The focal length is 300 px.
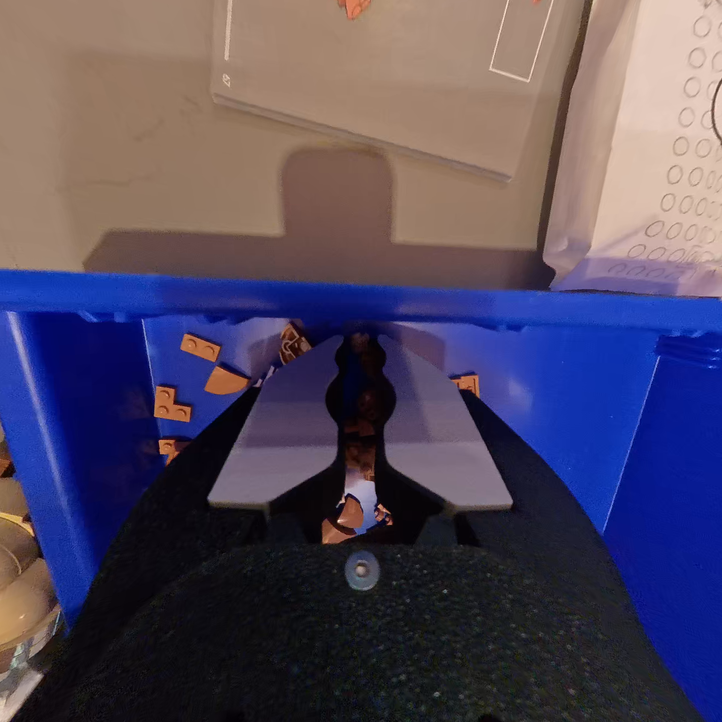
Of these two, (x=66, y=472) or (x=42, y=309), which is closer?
(x=42, y=309)

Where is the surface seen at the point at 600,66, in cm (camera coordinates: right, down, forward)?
(8.5, -10.5, 10.8)

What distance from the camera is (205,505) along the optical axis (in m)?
0.063

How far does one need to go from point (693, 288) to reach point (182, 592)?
208 mm

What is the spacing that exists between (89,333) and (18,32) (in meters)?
0.109

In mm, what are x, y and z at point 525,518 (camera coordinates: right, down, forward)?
(33, 32, 61)

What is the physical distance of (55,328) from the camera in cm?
9.8

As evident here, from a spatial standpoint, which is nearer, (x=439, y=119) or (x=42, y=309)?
(x=42, y=309)

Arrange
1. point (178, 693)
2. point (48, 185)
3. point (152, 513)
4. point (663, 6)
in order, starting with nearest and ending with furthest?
point (178, 693)
point (152, 513)
point (663, 6)
point (48, 185)

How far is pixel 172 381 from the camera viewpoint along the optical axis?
0.477 ft

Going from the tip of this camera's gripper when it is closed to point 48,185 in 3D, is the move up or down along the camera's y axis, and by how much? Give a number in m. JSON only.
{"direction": "up", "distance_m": 0.061}

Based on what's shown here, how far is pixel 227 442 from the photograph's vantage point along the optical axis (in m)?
0.076

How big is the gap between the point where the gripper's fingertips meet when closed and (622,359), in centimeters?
14.1

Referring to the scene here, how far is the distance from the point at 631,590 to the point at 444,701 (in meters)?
0.224

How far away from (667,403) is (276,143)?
228 millimetres

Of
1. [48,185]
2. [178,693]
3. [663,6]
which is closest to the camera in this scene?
[178,693]

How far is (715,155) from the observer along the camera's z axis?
0.110 metres

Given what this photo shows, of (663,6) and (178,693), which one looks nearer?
(178,693)

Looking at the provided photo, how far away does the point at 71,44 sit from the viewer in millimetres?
110

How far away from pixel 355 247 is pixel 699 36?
13.3 centimetres

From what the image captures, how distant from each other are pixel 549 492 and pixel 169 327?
15.4cm

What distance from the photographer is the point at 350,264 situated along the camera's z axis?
0.140 metres

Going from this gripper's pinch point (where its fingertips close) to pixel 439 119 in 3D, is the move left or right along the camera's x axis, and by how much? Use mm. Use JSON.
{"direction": "right", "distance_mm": 33}

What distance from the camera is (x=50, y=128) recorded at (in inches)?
4.58

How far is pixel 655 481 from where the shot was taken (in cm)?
16.5

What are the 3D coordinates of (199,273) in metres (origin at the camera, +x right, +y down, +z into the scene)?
(-0.073, -0.039, 0.136)

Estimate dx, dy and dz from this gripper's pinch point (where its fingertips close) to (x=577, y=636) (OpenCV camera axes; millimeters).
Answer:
(31, 49, -101)
